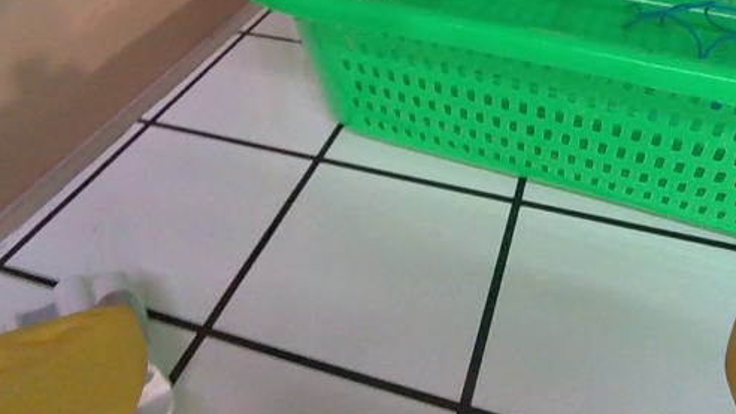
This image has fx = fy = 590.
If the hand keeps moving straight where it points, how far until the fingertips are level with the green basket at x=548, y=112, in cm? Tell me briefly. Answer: 14.0 centimetres in the pointing direction.
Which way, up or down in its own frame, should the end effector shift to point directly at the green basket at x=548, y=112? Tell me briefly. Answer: The gripper should go down.
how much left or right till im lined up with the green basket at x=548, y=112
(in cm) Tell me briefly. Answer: Close to 4.6 centimetres to the right.
